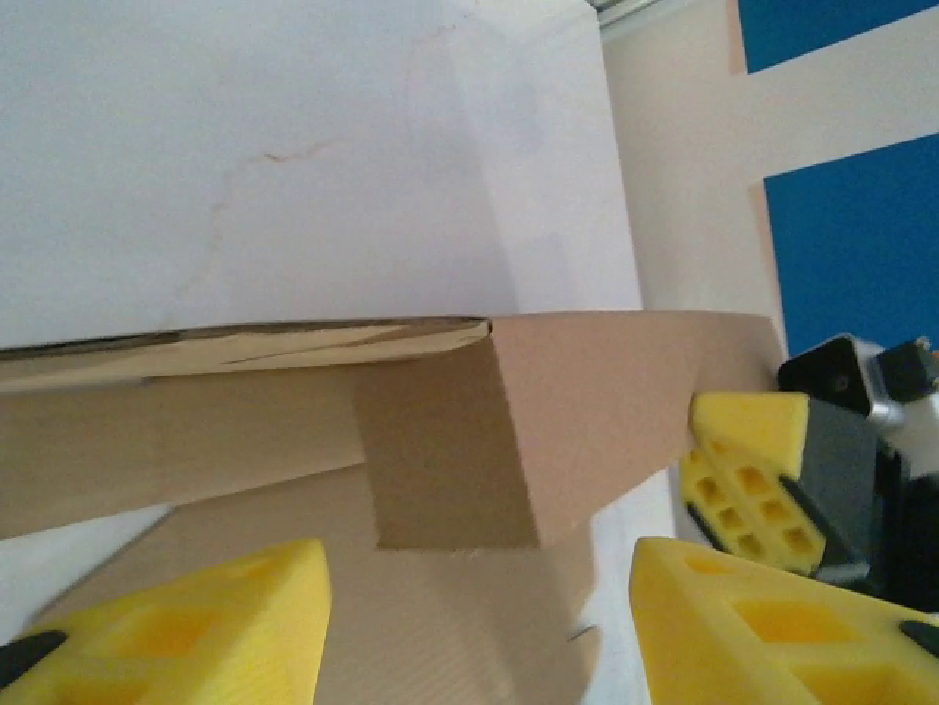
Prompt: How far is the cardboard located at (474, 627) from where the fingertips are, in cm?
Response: 28.3 cm

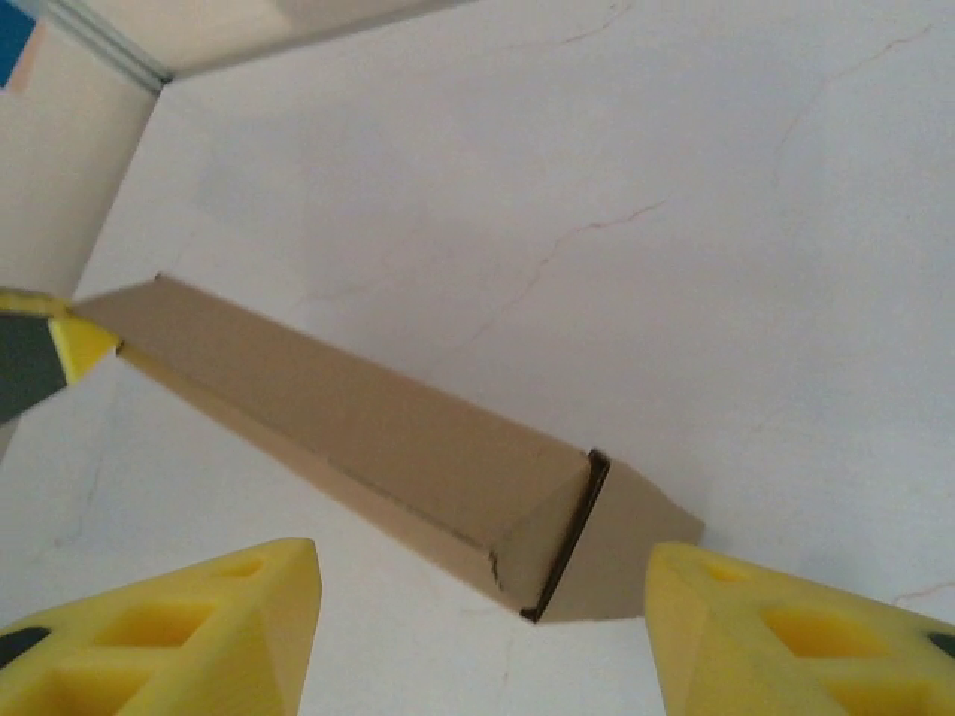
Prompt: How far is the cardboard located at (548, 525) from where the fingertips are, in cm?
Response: 7.5 cm

